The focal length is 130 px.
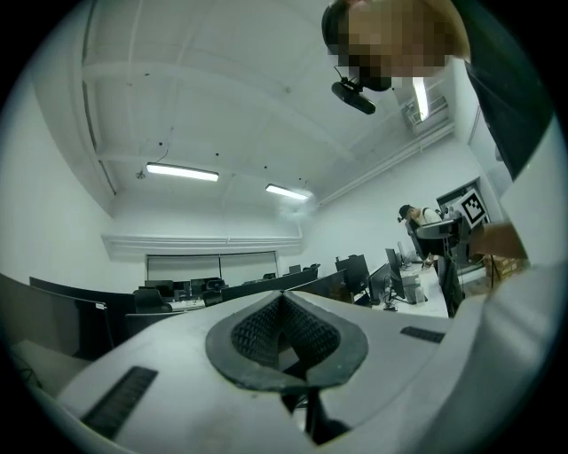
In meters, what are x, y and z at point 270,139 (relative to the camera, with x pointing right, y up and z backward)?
(-0.262, 1.696, -2.342)

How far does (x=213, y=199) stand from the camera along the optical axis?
11.452 feet

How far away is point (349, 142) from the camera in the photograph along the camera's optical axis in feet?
8.59

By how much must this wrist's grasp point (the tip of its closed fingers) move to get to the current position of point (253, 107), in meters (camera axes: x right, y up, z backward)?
(-0.488, 1.940, -1.577)

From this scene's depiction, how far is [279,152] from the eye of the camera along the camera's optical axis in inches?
106.42

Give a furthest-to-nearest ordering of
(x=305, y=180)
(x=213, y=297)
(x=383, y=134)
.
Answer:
(x=305, y=180) → (x=383, y=134) → (x=213, y=297)

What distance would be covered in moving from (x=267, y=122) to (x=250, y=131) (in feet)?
1.13

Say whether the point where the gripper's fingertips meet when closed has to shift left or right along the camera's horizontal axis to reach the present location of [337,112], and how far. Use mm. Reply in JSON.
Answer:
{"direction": "right", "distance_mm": 981}

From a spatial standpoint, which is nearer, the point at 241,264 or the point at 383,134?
the point at 383,134

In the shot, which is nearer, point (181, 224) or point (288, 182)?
point (181, 224)

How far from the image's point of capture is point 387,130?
2276 millimetres

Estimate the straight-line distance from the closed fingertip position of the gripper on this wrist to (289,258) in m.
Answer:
4.78

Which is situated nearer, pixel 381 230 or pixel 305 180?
pixel 381 230

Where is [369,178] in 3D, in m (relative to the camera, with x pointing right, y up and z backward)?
(2.207, 1.228, -2.995)

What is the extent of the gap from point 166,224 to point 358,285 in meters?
3.93

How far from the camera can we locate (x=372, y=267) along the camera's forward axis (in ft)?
9.93

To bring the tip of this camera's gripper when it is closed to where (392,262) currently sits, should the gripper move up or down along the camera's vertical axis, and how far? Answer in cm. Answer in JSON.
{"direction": "down", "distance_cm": 23.5}

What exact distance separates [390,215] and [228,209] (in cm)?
430.2

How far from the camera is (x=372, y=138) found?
2.53m

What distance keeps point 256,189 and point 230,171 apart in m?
1.11

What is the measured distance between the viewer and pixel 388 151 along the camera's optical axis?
258.1 cm

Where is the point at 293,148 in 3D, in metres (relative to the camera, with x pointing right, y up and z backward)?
(0.208, 1.687, -2.655)

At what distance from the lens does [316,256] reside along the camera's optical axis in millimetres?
4416

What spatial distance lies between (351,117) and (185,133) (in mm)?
3063

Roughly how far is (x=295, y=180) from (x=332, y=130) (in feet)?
5.52

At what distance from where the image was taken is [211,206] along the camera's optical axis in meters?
3.42

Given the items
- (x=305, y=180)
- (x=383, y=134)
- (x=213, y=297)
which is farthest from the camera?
(x=305, y=180)
